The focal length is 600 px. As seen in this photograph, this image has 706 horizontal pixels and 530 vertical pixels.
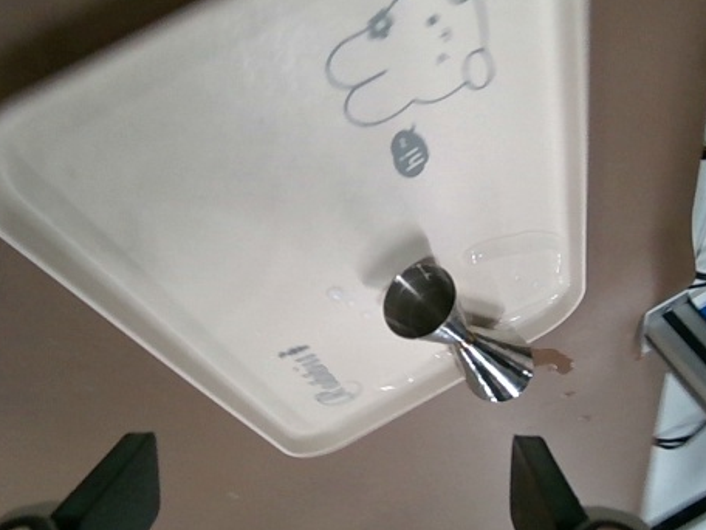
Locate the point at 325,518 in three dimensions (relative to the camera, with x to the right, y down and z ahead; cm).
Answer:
(-2.4, 22.8, 54.8)

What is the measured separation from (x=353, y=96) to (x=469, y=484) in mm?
521

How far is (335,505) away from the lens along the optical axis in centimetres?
53.4

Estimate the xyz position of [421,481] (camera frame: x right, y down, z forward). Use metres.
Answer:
(0.066, 0.204, 0.573)

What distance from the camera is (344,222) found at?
0.273m

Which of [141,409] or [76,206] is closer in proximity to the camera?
[76,206]

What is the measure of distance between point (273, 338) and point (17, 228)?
0.464 ft

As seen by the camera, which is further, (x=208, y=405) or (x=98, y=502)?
(x=208, y=405)

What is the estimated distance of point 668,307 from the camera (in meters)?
0.478

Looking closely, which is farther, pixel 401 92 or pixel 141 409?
pixel 141 409

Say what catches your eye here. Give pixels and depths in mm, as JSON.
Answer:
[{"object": "tray", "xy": [181, 175], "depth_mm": 221}]

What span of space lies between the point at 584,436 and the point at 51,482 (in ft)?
1.807

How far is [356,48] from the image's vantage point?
208mm

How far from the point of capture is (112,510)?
5.09 inches

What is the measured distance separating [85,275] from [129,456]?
0.373 ft

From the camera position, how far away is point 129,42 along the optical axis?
18.0 cm

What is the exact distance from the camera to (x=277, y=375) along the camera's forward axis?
0.343 meters

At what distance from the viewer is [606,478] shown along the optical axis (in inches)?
34.51
